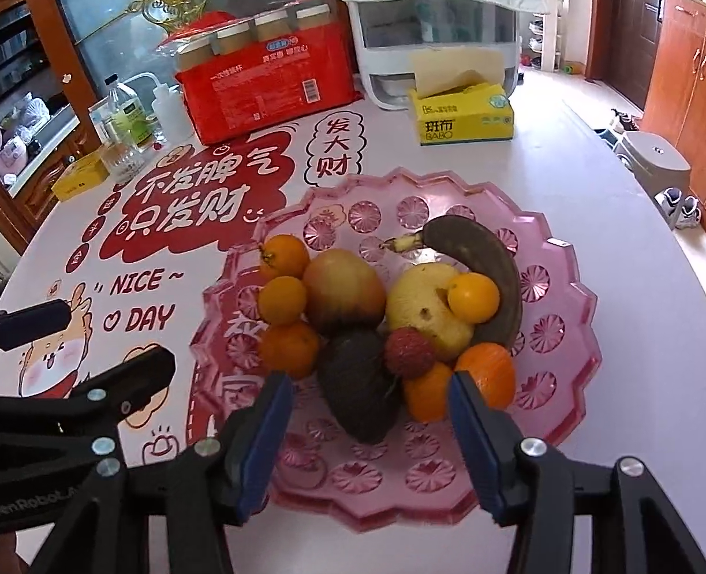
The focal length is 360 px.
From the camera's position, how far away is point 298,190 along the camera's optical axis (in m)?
0.426

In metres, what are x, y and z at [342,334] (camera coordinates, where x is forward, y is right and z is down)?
(0.235, -0.007, 0.031)

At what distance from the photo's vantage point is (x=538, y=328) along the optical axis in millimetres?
221

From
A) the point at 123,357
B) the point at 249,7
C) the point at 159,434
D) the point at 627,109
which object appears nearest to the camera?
the point at 159,434

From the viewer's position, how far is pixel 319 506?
0.508 ft

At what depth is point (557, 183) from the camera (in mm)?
360

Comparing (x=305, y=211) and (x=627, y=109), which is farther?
(x=627, y=109)

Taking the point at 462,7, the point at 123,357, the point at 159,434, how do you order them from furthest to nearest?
the point at 462,7 > the point at 123,357 > the point at 159,434

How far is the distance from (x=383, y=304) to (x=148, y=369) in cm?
16.5

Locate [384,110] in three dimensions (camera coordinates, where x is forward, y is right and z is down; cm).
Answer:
(52.7, 4.9, -29.1)

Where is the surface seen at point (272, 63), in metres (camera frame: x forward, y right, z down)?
(0.473, -0.133, -0.357)

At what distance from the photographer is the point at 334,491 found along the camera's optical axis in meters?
0.165

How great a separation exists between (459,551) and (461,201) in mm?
272

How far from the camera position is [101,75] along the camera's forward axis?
58.1 centimetres

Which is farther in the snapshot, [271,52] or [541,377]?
[271,52]

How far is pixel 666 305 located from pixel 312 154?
478mm

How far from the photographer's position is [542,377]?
19.5 centimetres

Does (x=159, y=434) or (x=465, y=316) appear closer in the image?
(x=465, y=316)

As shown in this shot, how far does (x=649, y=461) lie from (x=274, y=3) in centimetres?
86.6

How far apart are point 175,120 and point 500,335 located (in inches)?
27.34

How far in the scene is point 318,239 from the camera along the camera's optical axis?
308mm

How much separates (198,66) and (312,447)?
1.833ft

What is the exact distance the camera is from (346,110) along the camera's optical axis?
21.62 inches
